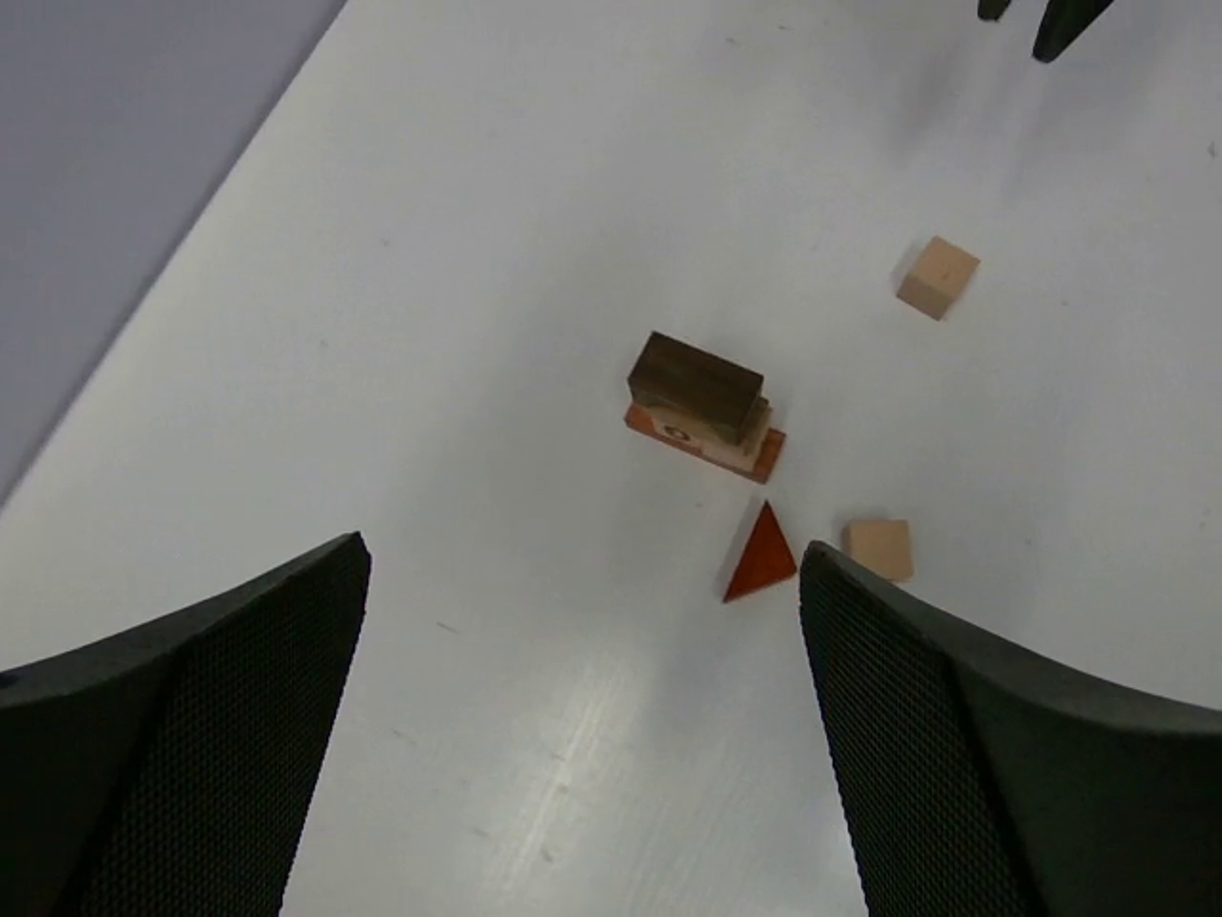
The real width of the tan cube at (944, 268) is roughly 2.9 cm.
